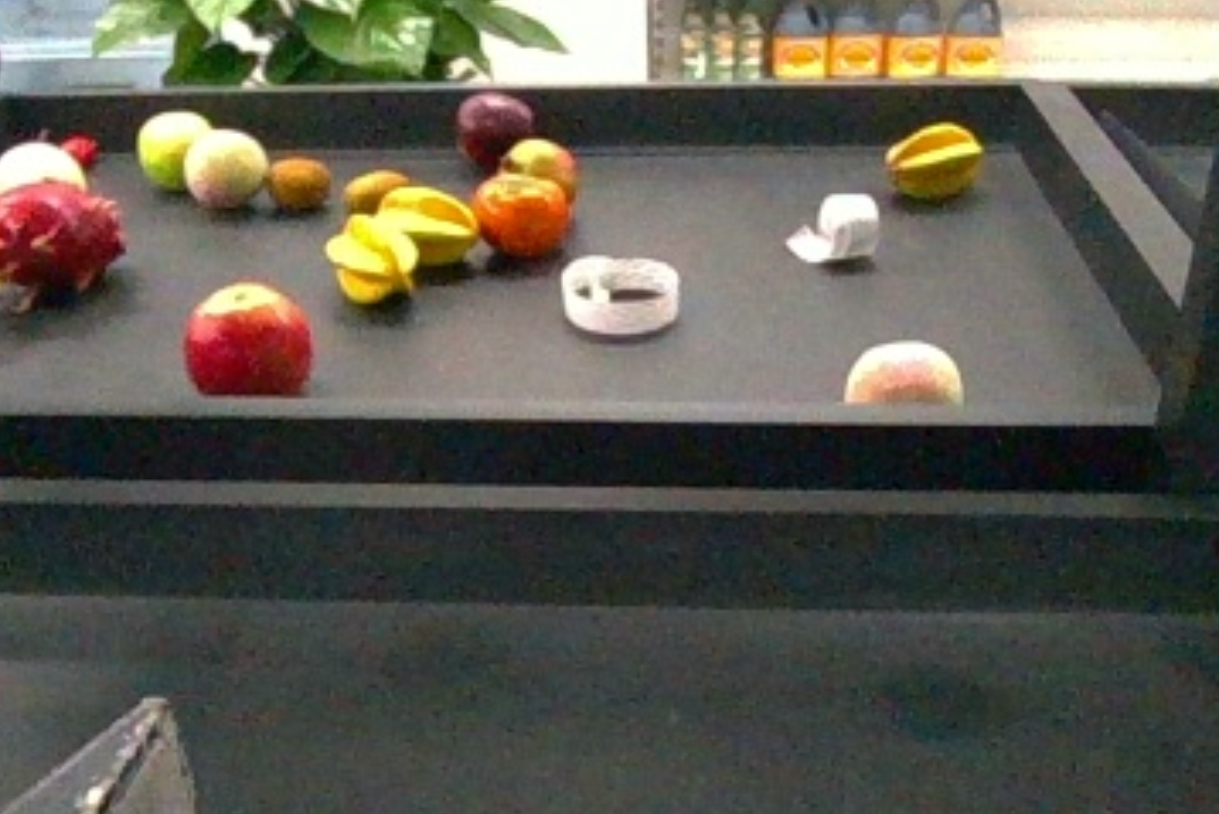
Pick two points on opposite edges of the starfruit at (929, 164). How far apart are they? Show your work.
Actual size ≈ 9.0 cm
Edges: (894, 176), (981, 147)
Size in pixels = √((981 - 894)² + (176 - 147)²) = 92 px
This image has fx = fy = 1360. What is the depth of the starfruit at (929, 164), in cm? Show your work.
Depth = focal length · actual size / size in pixels = 1360 · 9.0 / 92 = 133.0 cm
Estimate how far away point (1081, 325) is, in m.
1.111
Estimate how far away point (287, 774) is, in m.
0.706
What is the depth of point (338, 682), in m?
0.765
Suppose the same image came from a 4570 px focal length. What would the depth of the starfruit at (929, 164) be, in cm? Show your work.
Depth = focal length · actual size / size in pixels = 4570 · 9.0 / 92 = 447.1 cm
